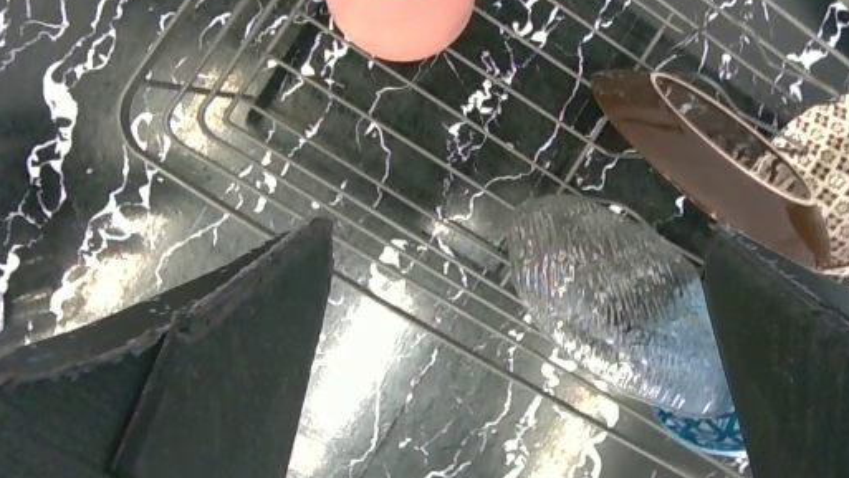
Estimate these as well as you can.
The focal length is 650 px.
If a crop mistakenly cut the part of the blue patterned bowl at pixel (712, 432) out of the photo, which half was kept, left or right? Left
Cutting the print down the middle and keeping only the left piece, would you still have most of the reddish-brown plate at pixel (704, 166)? No
To slide the blue patterned bowl at pixel (712, 432) to the horizontal centre of the photo, which way should it move, right or left? Left
